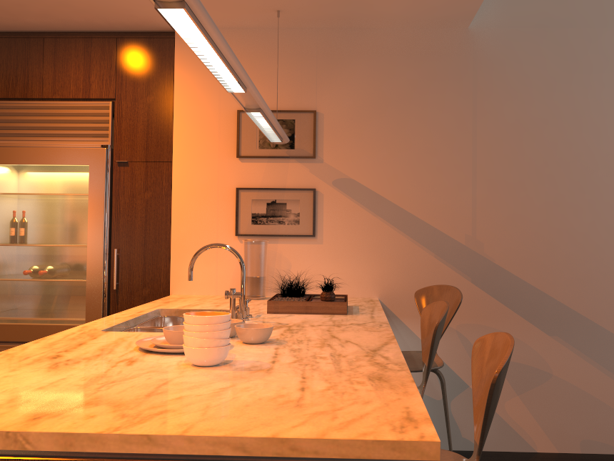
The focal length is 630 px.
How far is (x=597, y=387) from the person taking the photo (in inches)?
150

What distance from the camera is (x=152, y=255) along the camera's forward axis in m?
4.03

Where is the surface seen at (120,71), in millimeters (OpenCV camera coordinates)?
(-1191, -1012, 4057)

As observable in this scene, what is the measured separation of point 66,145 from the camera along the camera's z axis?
13.4 feet

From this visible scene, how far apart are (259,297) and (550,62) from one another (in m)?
2.28

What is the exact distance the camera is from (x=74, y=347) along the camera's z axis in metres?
2.15

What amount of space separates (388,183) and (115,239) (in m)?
1.76

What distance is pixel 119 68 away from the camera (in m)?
4.06

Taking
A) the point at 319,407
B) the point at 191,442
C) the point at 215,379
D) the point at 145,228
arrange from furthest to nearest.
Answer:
the point at 145,228
the point at 215,379
the point at 319,407
the point at 191,442

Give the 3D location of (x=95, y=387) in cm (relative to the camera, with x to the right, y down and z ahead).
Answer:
(-52, 39, 160)

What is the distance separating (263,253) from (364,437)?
2.55 metres

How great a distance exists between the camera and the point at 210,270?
3968mm

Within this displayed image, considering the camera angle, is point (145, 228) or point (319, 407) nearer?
point (319, 407)

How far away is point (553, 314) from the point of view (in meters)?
3.82

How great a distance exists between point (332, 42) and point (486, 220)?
1.46 meters

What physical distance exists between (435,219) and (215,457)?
286cm

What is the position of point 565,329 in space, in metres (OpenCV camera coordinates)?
(1.57, 0.60, 3.81)

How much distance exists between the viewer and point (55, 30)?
4.10m

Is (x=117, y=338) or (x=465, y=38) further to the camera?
(x=465, y=38)

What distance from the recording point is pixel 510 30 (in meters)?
3.85

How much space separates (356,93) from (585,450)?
258cm

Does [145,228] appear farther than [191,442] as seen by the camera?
Yes

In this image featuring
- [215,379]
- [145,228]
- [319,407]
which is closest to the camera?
[319,407]
